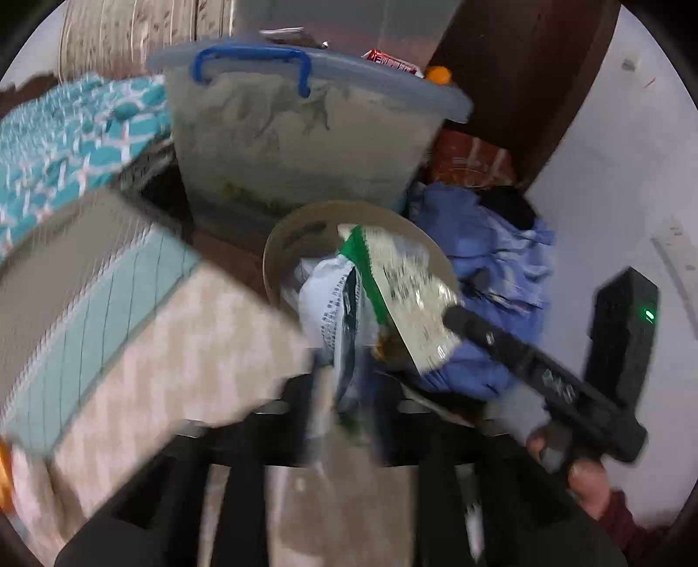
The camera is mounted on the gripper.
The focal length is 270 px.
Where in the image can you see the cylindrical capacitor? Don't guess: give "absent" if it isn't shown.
absent
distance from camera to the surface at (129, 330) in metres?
approx. 0.16 m
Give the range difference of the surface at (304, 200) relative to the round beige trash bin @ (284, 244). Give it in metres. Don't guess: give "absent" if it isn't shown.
approx. 0.07 m
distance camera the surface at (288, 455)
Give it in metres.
approx. 0.07 m
